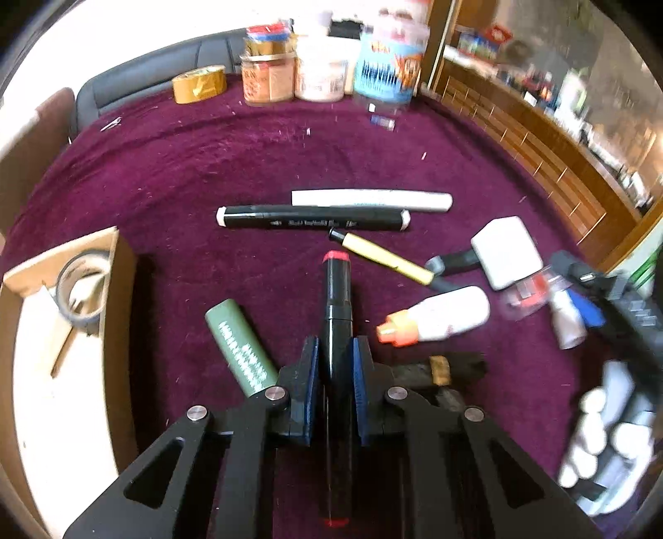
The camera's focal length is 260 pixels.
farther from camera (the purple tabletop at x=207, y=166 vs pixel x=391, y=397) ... purple tabletop at x=207, y=166
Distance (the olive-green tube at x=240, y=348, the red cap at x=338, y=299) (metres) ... 0.058
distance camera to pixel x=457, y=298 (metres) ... 0.143
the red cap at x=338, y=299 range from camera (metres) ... 0.129
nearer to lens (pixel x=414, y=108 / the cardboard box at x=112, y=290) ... cardboard box at x=112, y=290
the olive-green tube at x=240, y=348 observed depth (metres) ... 0.125
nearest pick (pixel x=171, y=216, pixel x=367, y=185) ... pixel x=171, y=216
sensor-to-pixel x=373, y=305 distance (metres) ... 0.161
